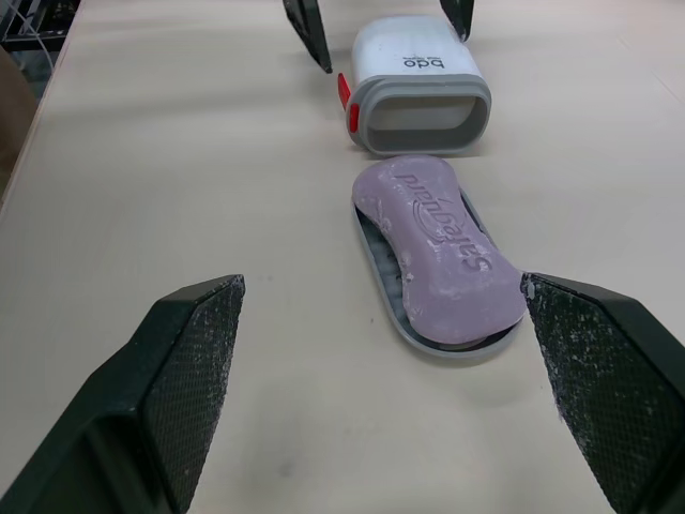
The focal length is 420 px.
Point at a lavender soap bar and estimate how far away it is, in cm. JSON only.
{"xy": [445, 252], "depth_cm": 16.0}
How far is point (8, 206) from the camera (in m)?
0.207
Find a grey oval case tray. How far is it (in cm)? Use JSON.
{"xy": [377, 263], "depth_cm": 18.2}
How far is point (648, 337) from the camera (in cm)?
6.6
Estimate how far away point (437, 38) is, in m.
0.236
